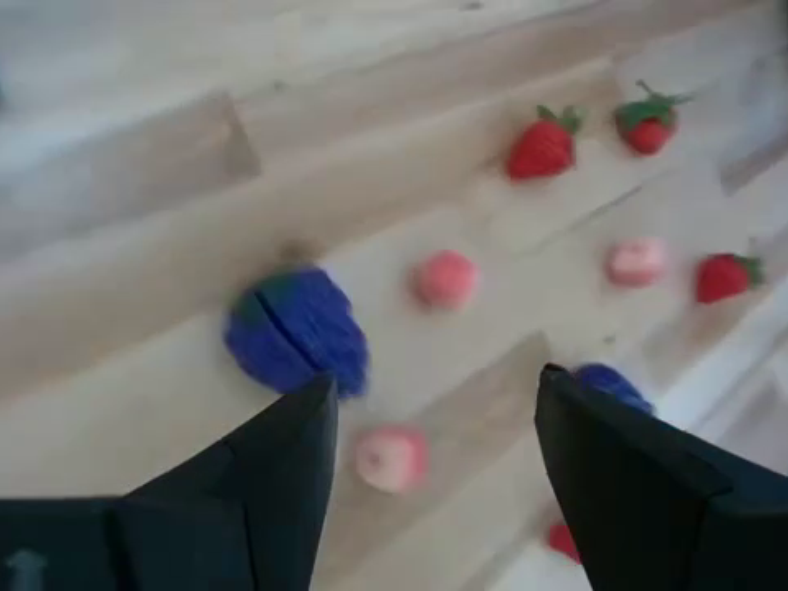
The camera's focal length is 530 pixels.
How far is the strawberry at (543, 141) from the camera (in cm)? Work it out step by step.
Physical span ≈ 3.8 cm
Edges: (537, 176), (550, 110)
Apparent span = √((550 − 537)² + (176 − 110)²) = 67 px
Distance from the camera = focal length × physical span ÷ apparent span = 530 × 3.8 ÷ 67 = 30.1 cm
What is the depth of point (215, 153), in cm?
22.1
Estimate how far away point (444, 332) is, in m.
0.273
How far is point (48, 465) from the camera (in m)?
0.186
